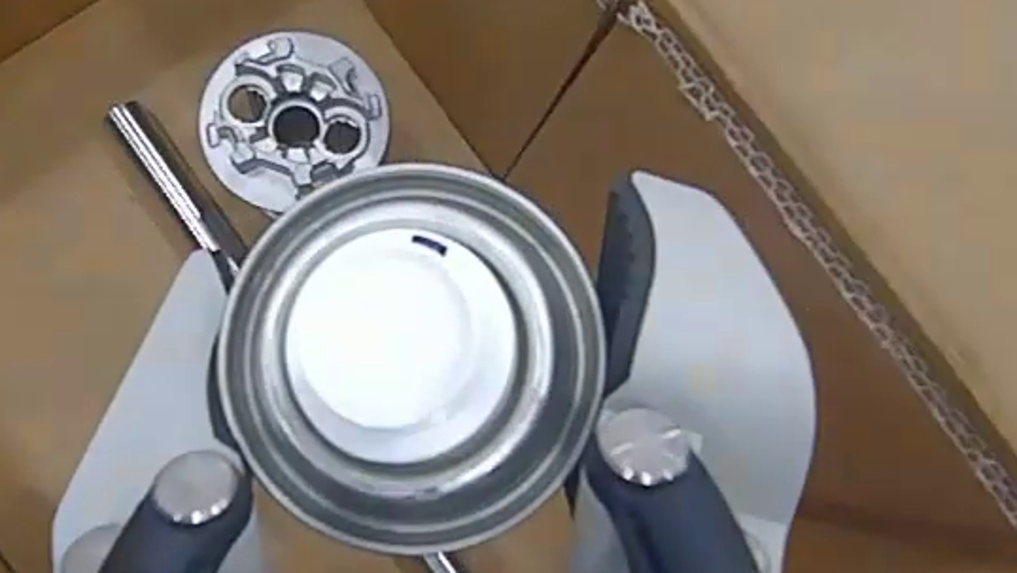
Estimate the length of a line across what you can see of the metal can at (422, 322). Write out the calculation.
Physical size ~ 3.9 cm
Opposite edges: (360, 545), (465, 171)
Size in the image = sqrt((465 - 360)**2 + (545 - 171)**2) = 388 px
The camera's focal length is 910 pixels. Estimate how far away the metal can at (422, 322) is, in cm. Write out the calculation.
Distance = focal length * physical size / size in the image = 910 * 3.9 / 388 = 9.1 cm
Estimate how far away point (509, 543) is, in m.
0.313
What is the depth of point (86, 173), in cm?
32.9
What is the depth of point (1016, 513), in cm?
18.3
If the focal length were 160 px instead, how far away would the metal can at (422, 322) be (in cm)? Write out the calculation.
Distance = focal length * physical size / size in the image = 160 * 3.9 / 388 = 1.6 cm
